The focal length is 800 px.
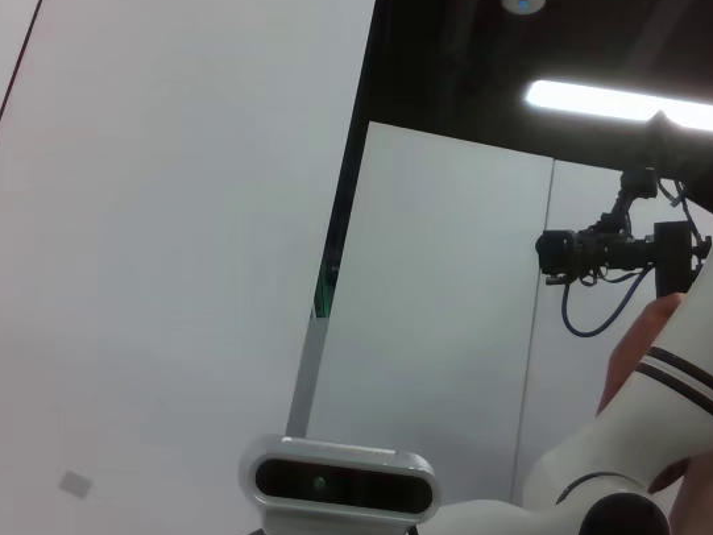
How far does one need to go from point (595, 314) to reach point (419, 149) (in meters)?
0.426

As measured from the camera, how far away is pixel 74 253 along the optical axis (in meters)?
0.829

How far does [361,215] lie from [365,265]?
93 millimetres

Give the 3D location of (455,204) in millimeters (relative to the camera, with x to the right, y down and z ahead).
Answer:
(177, -112, 1444)

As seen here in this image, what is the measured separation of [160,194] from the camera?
2.825 feet

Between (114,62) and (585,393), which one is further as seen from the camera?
(585,393)

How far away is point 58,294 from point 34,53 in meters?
0.269

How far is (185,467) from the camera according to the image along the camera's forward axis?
2.615 feet

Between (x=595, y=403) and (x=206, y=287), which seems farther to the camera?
(x=595, y=403)

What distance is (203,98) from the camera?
898mm

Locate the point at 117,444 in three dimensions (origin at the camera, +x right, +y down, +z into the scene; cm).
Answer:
(-23.6, 17.6, 79.3)

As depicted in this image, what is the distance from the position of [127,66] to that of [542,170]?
2.757 feet

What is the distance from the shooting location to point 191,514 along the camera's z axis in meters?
0.788

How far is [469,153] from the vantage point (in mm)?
1476

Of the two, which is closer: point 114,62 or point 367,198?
point 114,62

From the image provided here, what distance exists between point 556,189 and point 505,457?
1.623 feet

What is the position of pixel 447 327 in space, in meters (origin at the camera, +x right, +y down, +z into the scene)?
(0.156, 0.103, 1.381)

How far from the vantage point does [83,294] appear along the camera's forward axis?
2.691ft

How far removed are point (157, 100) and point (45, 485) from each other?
41.9cm

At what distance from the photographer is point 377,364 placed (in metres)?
1.348

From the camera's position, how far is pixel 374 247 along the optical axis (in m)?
1.404
